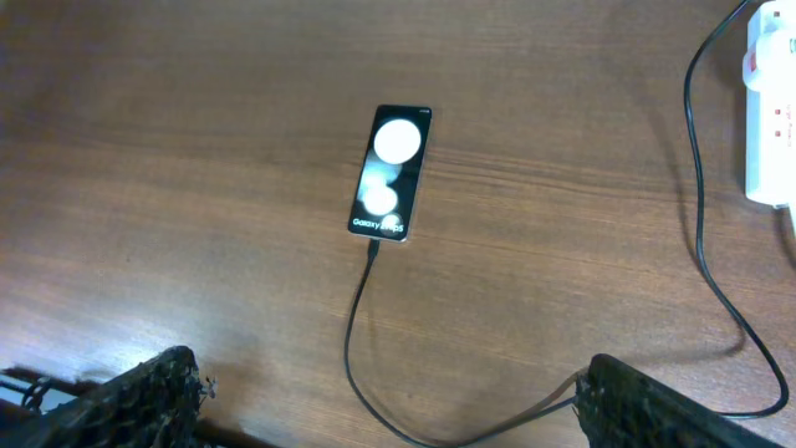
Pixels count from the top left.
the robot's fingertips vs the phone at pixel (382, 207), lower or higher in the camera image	lower
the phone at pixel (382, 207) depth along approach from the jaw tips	36.0 centimetres
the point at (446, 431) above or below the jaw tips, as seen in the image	below
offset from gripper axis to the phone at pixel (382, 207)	left: 1.6 centimetres and down: 10.6 centimetres
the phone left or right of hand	left
